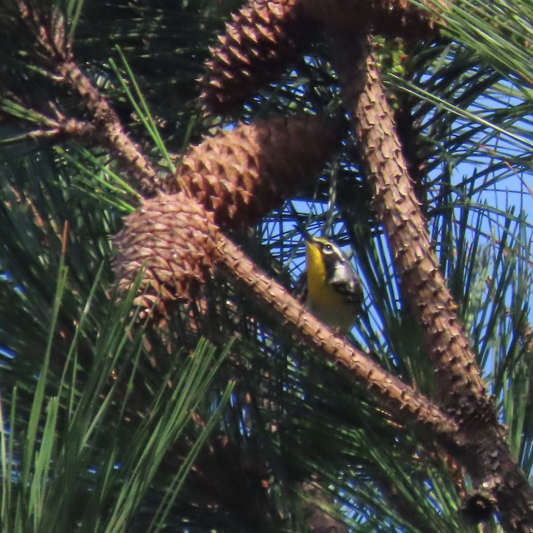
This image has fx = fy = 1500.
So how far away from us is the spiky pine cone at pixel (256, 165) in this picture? 99.0 centimeters
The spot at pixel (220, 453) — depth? 105.4 centimeters
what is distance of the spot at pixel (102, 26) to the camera 109.1 centimeters
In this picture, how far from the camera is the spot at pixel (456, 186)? 108.4 centimeters
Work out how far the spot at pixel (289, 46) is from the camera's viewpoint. 101.9 centimeters
